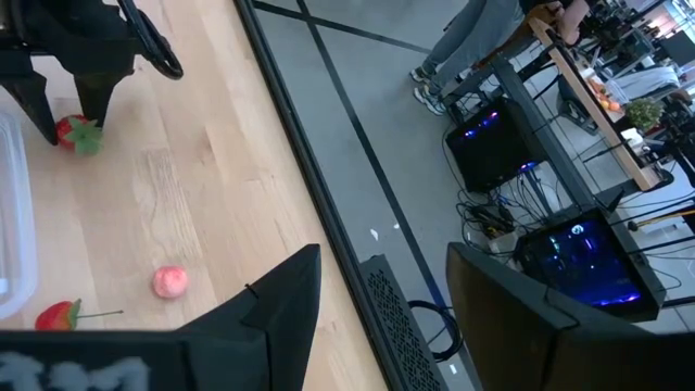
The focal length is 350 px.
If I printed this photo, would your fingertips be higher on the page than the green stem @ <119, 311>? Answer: Yes.
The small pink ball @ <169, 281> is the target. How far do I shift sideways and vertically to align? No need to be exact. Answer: 170 millimetres to the left and 126 millimetres down should do it.
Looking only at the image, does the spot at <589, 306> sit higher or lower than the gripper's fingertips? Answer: In the image, the spot at <589, 306> appears lower than the gripper's fingertips.
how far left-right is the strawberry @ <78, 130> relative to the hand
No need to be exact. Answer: It comes to 261 millimetres to the left.
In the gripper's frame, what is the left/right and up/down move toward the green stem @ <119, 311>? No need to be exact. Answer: That's 208 millimetres to the left and 142 millimetres down.
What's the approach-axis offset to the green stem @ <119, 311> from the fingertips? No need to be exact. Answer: About 151 millimetres, forward only.
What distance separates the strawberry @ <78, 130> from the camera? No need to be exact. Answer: Its depth is about 324 millimetres.
